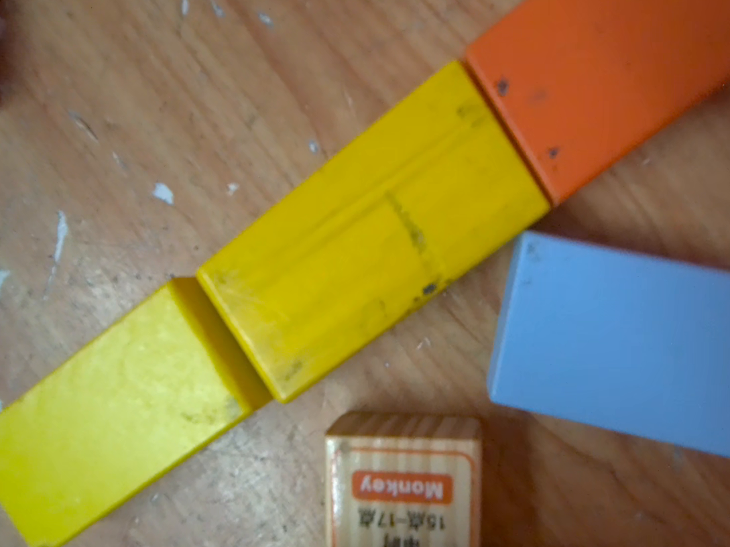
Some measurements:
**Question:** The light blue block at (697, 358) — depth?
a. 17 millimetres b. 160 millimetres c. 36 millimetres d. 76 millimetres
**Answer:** d

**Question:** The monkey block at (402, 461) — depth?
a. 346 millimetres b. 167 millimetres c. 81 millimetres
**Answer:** c

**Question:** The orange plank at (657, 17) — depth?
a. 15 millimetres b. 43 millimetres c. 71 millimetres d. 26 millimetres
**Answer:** c

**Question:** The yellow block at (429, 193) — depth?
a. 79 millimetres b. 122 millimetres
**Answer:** a

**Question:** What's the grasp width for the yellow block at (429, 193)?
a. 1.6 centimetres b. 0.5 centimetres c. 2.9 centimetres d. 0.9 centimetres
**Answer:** c

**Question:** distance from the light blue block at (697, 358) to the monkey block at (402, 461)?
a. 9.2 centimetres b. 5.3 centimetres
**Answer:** b

